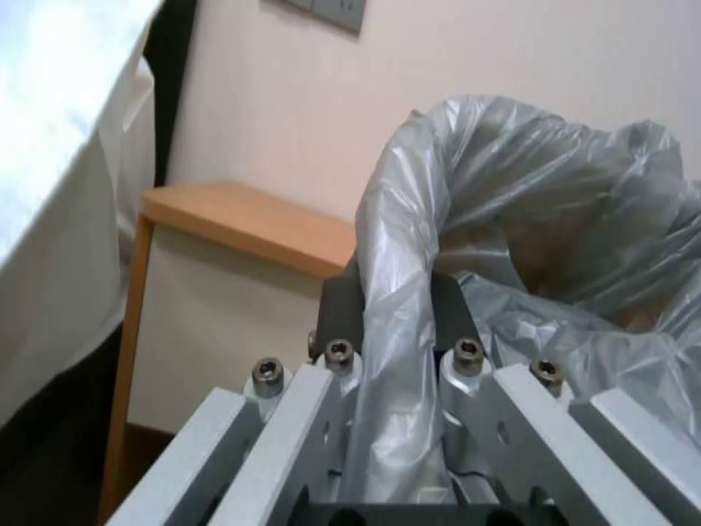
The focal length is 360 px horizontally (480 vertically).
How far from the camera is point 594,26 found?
2.125 feet

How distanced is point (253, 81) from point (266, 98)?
0.094 ft

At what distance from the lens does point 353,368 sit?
93mm

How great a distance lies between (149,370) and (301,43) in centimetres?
45.6

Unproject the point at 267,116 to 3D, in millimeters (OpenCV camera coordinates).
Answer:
(-144, -186, 605)

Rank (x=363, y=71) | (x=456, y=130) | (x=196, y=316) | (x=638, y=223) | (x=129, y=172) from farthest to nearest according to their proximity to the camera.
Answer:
(x=363, y=71), (x=129, y=172), (x=196, y=316), (x=638, y=223), (x=456, y=130)

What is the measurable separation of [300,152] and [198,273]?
0.35 m

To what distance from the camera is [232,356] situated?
12.75 inches

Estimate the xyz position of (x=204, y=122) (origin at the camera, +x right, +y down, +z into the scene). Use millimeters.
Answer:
(-247, -176, 594)

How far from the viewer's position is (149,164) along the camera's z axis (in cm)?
50.1

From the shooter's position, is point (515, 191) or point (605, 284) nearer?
point (515, 191)

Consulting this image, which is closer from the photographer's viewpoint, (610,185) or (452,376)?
(452,376)

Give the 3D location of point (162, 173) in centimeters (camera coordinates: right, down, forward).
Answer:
(-31.5, -11.0, 58.7)

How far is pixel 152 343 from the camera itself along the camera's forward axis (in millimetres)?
314

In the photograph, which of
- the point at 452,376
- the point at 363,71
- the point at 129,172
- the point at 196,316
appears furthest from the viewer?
the point at 363,71

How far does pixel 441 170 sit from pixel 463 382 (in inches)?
1.86

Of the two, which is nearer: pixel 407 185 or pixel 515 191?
pixel 407 185

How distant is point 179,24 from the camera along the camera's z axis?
539mm

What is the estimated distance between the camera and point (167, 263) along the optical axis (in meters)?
0.30

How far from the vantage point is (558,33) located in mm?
643

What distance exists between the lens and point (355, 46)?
1.991 ft

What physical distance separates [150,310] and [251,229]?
0.341ft

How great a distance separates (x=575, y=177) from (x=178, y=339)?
1.023ft
